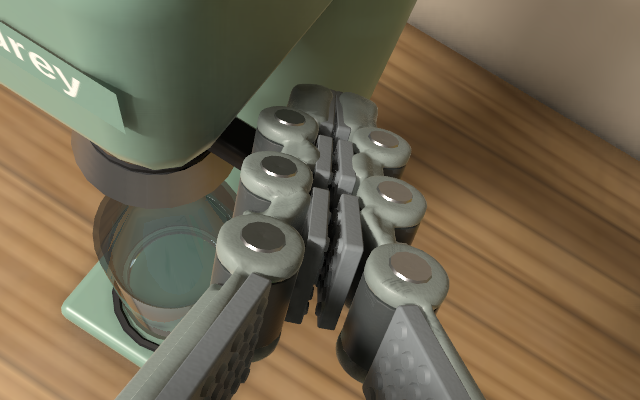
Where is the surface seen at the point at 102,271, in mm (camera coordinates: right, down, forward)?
(-161, 53, 404)

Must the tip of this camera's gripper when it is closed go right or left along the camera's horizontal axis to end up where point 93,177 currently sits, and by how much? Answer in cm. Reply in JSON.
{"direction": "left", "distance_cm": 8.1}

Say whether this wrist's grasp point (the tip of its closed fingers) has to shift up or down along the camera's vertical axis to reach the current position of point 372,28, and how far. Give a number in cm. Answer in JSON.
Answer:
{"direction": "up", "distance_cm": 5.9}

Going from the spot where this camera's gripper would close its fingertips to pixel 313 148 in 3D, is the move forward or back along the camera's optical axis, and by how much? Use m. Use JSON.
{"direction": "back", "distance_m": 0.025}

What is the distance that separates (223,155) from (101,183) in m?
0.047

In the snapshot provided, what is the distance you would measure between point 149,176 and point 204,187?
21 millimetres

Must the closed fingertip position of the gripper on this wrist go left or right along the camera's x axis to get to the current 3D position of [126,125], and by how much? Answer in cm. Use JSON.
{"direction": "left", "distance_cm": 4.1}

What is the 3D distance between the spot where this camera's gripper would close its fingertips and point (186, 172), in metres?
0.062

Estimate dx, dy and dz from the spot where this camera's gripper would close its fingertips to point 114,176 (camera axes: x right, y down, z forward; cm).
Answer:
(-7.2, 0.6, 3.7)

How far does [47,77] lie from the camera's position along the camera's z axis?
108mm

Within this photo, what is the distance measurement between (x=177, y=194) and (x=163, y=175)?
10 millimetres

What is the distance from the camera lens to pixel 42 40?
0.320ft

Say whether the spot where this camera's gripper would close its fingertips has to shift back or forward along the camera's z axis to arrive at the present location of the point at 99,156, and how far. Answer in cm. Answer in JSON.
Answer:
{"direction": "forward", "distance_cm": 3.5}

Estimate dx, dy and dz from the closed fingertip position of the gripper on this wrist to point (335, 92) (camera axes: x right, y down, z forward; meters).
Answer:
(0.003, -0.017, 0.006)

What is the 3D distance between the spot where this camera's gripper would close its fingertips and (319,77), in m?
0.112

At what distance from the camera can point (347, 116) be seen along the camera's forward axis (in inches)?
5.60

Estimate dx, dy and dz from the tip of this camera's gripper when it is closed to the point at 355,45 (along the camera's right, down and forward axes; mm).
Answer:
(14, -53, 88)

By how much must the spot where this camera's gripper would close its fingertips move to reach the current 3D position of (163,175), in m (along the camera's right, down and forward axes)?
(-0.055, 0.005, 0.036)

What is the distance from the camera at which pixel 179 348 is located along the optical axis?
7.1 cm

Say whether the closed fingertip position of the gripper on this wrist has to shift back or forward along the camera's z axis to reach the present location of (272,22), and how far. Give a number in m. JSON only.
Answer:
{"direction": "back", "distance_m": 0.029}
